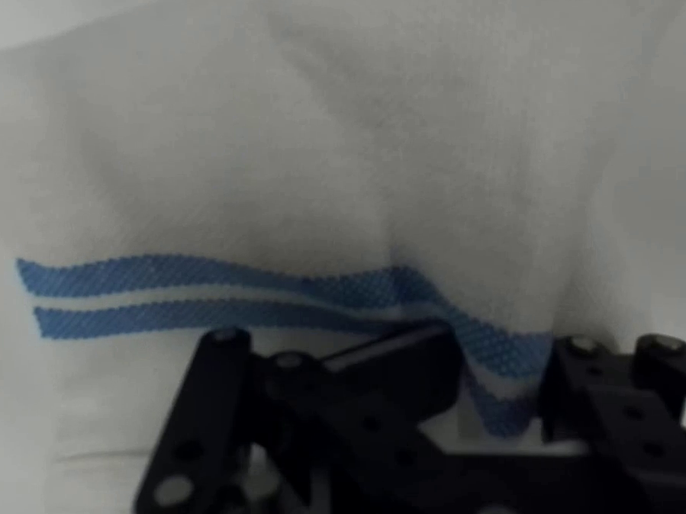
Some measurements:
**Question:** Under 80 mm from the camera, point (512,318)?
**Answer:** no

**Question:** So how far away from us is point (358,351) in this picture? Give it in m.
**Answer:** 0.129 m

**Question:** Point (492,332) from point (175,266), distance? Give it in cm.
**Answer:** 8.9 cm

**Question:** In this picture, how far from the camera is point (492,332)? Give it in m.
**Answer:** 0.146 m

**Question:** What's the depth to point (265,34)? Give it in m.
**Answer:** 0.143 m

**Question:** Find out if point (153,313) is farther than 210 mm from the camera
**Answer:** no

